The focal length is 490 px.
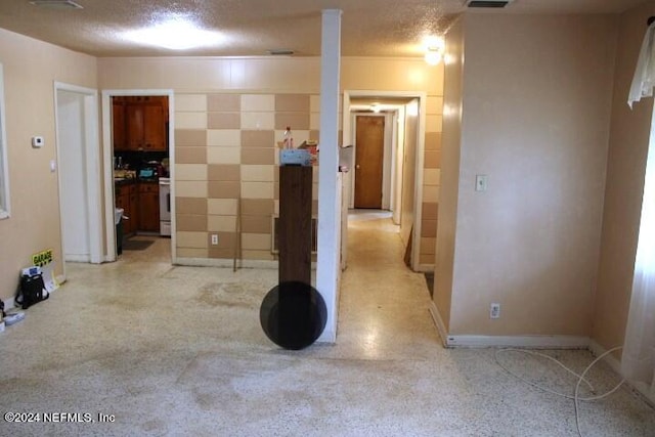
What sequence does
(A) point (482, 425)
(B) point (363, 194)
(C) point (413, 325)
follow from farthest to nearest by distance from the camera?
(B) point (363, 194), (C) point (413, 325), (A) point (482, 425)

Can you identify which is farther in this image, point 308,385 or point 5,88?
point 5,88

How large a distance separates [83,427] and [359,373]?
5.19ft

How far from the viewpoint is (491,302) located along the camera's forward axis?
3.53 metres

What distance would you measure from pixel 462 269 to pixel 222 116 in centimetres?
330

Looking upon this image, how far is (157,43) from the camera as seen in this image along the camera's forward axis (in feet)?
15.3

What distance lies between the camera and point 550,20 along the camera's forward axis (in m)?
3.27

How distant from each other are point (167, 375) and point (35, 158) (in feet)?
8.77

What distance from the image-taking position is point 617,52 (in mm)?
3258

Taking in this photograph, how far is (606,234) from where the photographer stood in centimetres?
337

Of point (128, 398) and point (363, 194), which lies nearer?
point (128, 398)

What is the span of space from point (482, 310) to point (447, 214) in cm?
75

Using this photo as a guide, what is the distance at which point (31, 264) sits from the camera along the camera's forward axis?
4.41 m

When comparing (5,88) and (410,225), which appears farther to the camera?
(410,225)

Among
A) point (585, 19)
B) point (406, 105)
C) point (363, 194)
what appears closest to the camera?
point (585, 19)

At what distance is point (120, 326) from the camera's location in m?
3.81

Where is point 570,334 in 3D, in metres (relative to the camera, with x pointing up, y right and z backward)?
(-0.84, 1.76, -3.54)

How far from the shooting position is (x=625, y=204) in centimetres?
313

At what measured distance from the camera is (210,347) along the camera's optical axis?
348 centimetres

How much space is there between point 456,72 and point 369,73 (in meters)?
1.90

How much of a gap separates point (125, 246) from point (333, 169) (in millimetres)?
4357

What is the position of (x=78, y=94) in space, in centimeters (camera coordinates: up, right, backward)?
(138, -277, -542)

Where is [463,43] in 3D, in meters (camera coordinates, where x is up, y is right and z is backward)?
(1.19, 0.93, -3.33)
